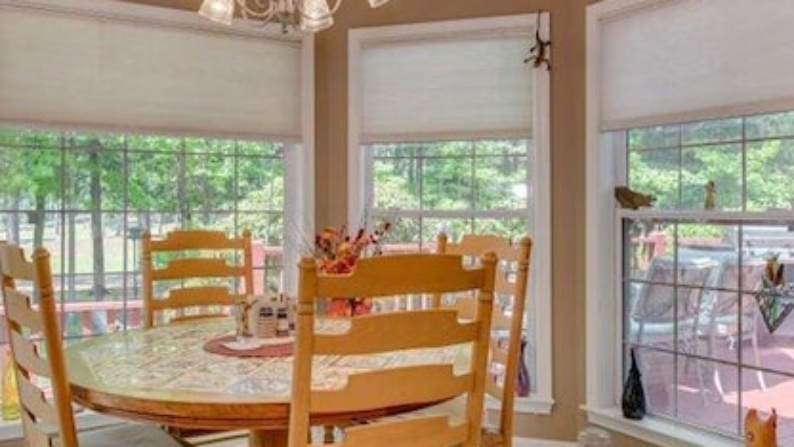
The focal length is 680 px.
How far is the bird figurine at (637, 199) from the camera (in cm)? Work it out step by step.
Endpoints: (614, 196), (655, 200)
Actual size ≈ 19.3 cm
Size in the image = √((655 − 614)² + (200 − 196)²) = 41 px
Depth = focal length × actual size ÷ size in the image = 680 × 19.3 ÷ 41 = 320.1 cm
